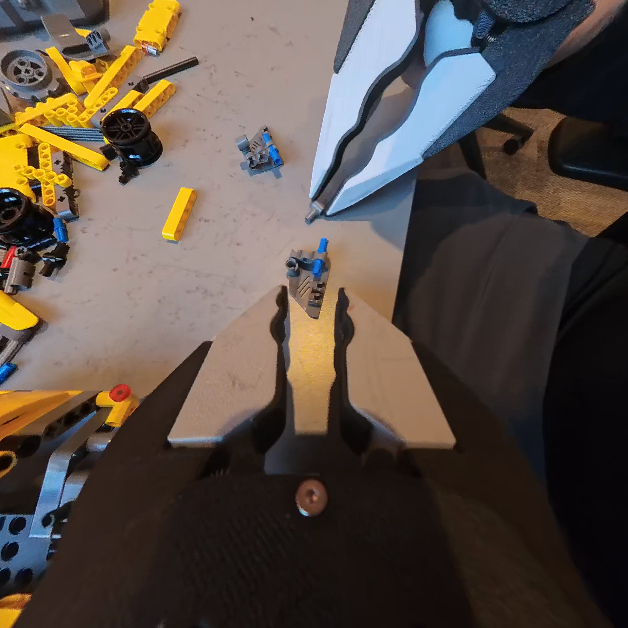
which nearer the spot at pixel (545, 8) or the spot at pixel (609, 82) ... The spot at pixel (545, 8)
farther of the spot at pixel (187, 515) and the spot at pixel (146, 283) ... The spot at pixel (146, 283)
camera-to-spot at pixel (148, 53) distance ... 22.6 centimeters
camera-to-spot at pixel (426, 221) distance ... 28.0 centimeters
depth of the spot at pixel (122, 39) ... 23.1 centimeters
the spot at pixel (148, 53) distance from the spot at pixel (146, 283) ... 21.6 centimeters
